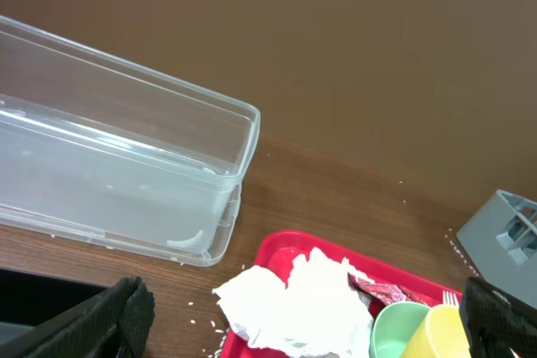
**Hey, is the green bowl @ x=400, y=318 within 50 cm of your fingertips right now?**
yes

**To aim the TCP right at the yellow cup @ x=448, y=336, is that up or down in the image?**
down

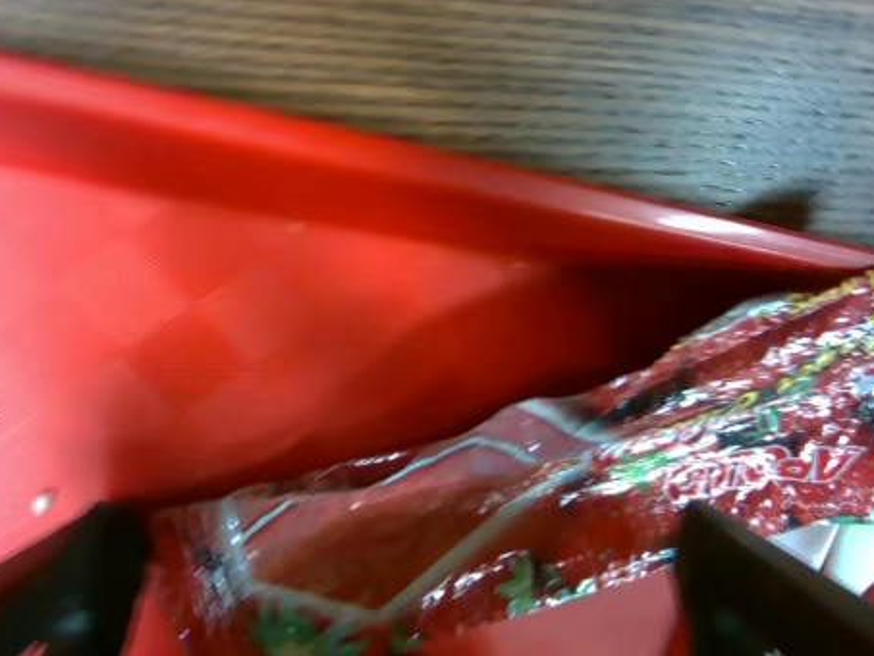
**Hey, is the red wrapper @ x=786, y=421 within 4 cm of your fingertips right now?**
no

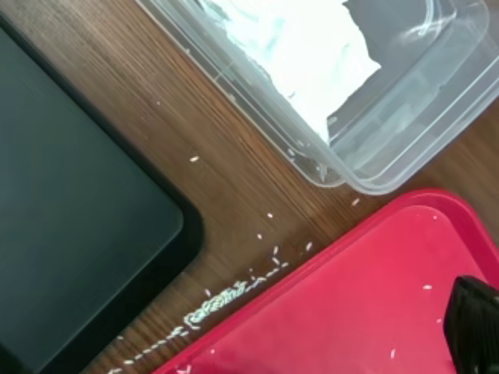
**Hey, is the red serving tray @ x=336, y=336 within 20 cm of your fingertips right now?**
no

